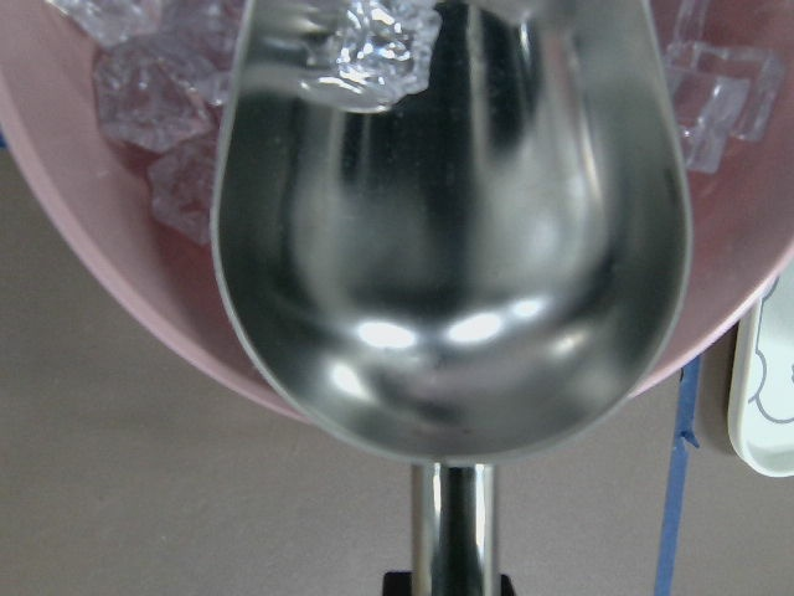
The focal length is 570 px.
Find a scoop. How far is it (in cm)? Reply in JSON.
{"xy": [453, 267], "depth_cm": 13.7}
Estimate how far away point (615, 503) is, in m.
0.273
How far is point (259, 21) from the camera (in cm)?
13.0
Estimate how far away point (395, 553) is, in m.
0.248
